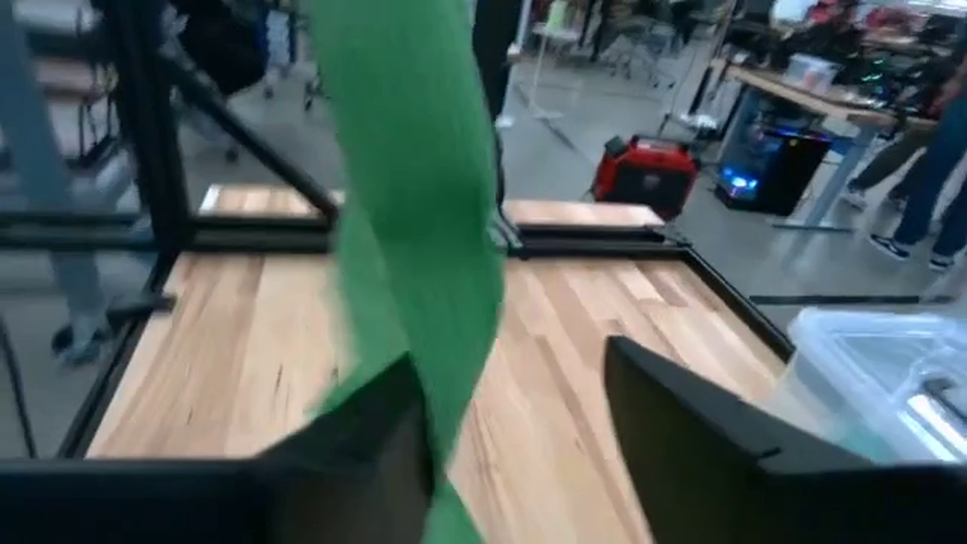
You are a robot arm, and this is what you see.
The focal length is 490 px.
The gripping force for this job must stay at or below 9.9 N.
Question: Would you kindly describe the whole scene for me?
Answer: A blurry green strip hangs in front of the camera, above a wooden work surface with a black frame, and dark gripper fingers show at the bottom. A clear plastic bin sits at the right. Behind the table is a busy workshop with a red and black object on the floor, a dark box with blue lights, cluttered desks and people's legs.

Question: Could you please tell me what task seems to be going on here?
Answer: The gripper seems to be handling a long, flexible green strip above a wooden table.

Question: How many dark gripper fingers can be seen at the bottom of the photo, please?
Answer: Two gripper fingers

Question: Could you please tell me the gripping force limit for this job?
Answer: The gripping force limit is 9.9 N.

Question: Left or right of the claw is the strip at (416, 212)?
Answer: The answer is left.

